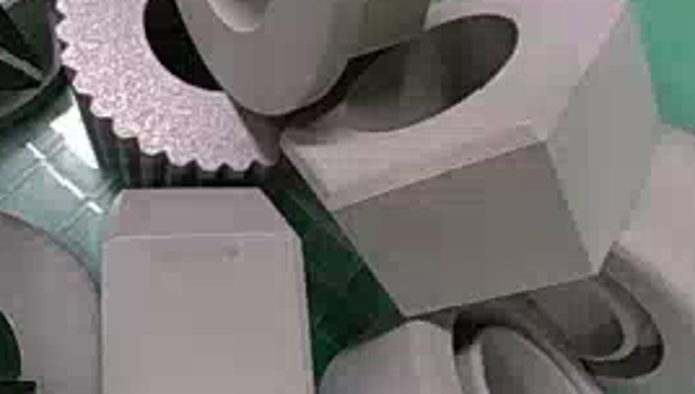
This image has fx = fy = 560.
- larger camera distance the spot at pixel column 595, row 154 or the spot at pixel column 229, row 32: the spot at pixel column 229, row 32
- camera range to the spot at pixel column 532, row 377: 19 cm
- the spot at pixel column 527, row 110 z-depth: 12 cm
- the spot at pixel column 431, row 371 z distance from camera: 15 cm
